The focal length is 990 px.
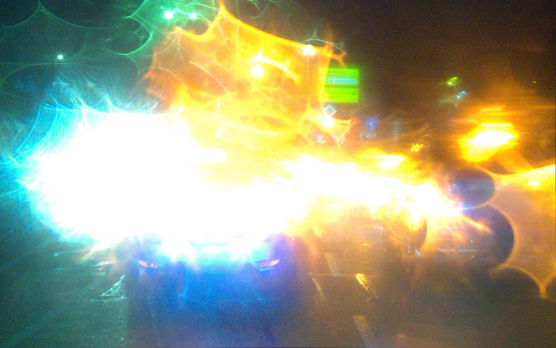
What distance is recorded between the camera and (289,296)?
958 cm

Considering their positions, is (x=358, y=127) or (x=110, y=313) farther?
(x=358, y=127)

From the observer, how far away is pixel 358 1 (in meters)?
54.9

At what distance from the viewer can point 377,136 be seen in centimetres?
5159

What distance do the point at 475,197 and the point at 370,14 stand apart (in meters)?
45.3

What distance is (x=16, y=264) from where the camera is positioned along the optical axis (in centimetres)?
1343

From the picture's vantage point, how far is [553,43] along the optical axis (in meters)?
42.9

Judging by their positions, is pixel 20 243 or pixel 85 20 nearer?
pixel 20 243

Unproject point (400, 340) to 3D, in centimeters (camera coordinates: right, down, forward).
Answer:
(100, 136, 800)

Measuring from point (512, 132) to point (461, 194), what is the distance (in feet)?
2.82

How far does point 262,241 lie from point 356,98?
1824 inches

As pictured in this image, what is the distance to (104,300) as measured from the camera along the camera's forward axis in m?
9.61

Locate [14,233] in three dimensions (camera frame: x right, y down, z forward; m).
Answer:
(-4.81, 1.14, 18.24)

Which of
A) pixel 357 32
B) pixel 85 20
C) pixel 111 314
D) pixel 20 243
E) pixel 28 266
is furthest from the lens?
pixel 357 32

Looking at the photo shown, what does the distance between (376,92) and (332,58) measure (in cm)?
306

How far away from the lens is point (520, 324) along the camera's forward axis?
28.7ft

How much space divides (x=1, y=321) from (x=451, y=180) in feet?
16.1

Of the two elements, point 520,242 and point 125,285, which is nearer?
point 125,285

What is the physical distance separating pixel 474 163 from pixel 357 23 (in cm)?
4516

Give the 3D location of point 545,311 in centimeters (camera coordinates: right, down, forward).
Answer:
(263, 137, 972)

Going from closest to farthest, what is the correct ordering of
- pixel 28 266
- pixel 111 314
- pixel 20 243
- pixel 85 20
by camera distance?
pixel 111 314 < pixel 28 266 < pixel 20 243 < pixel 85 20

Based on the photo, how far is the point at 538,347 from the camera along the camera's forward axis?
303 inches

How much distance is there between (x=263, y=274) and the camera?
31.5 ft
